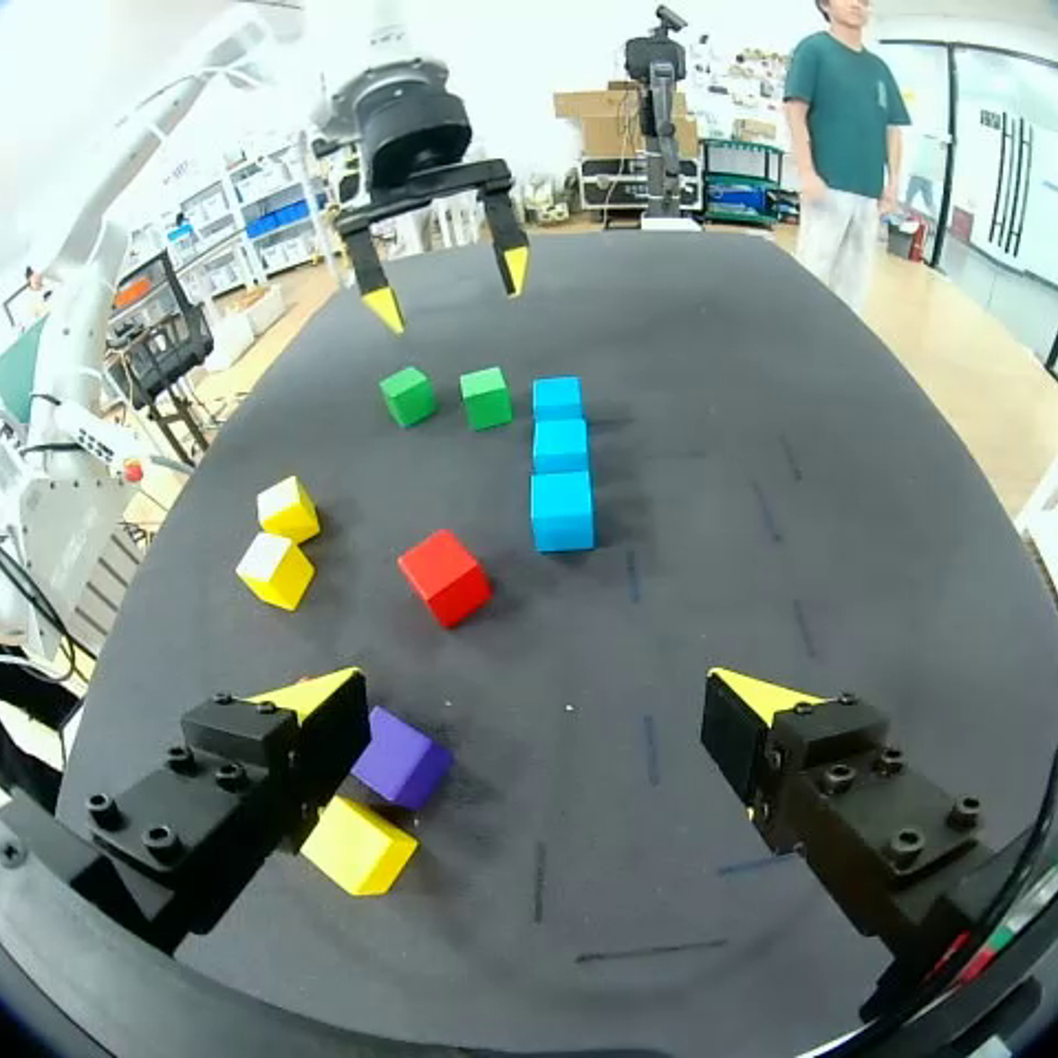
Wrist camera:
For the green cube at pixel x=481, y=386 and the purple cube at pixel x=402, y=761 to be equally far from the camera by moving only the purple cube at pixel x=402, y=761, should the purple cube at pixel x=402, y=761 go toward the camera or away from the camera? away from the camera
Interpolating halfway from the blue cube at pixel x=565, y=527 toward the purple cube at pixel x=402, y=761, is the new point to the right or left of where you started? left
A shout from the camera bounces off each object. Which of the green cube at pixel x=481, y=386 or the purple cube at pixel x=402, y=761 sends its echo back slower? the green cube
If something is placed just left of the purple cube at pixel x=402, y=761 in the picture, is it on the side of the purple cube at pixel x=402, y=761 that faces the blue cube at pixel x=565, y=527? no
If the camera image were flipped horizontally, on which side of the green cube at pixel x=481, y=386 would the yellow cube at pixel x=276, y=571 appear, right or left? right
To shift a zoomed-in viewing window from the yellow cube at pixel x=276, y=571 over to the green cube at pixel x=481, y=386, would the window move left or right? right
